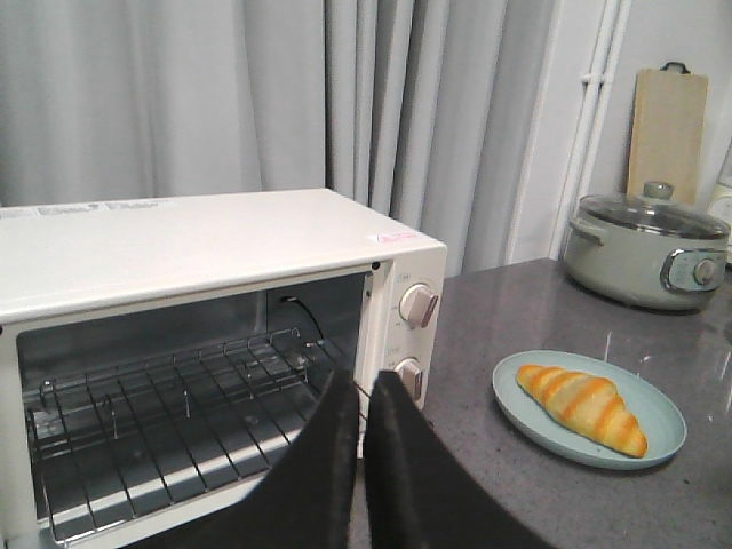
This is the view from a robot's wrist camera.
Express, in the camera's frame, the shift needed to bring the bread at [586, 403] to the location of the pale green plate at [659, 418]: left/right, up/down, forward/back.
Right: 96mm, down: 27mm, forward: 43mm.
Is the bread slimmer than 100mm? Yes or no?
Yes.
